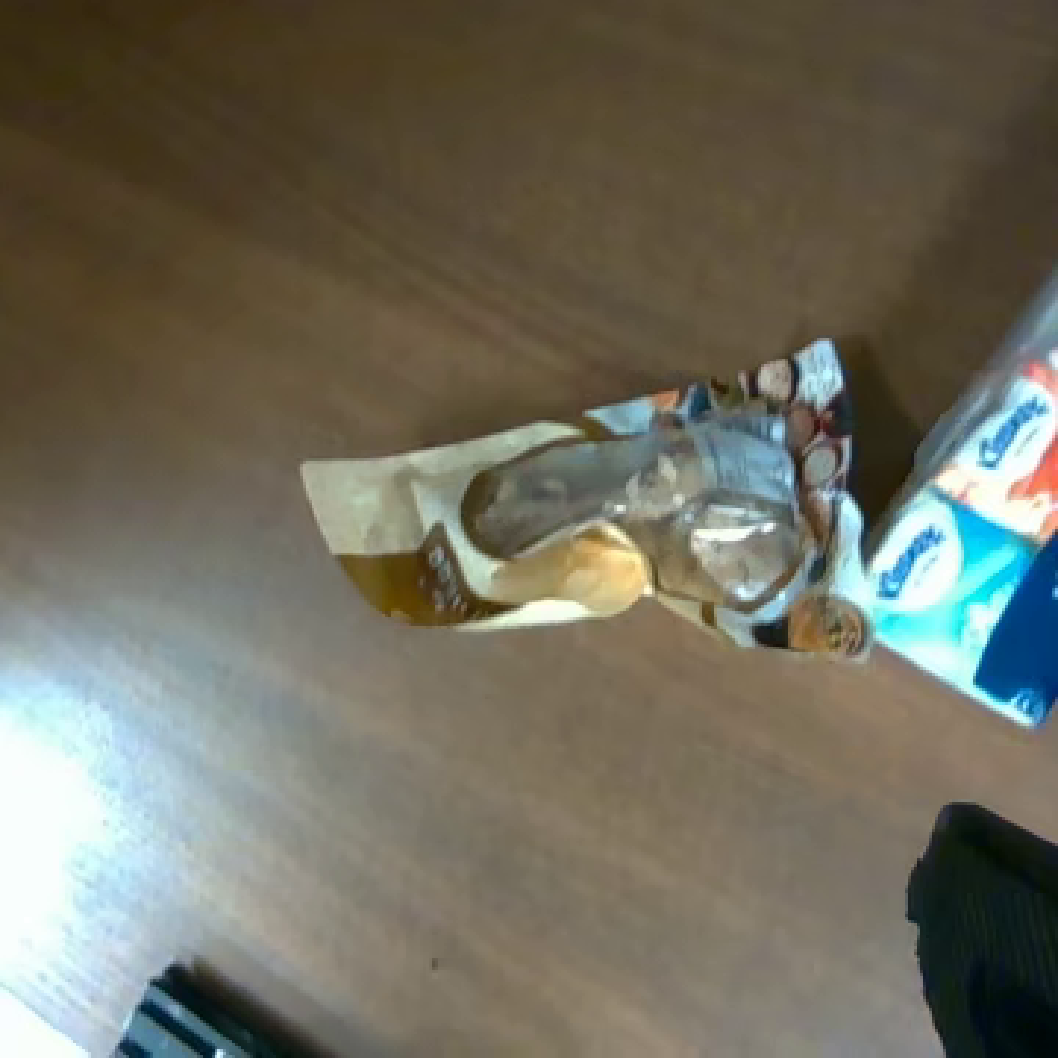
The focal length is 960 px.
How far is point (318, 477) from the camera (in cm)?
40.6
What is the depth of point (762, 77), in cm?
40.8
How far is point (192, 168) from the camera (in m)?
0.475
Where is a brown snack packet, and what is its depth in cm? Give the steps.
Position in the image: (665, 498)
Endpoints: (381, 608), (850, 497)
Apparent span = sqrt((850 - 381)^2 + (608 - 497)^2) = 482 px
Actual span ≈ 17.9 cm
Distance = focal length * actual span / apparent span = 960 * 17.9 / 482 = 35.7 cm
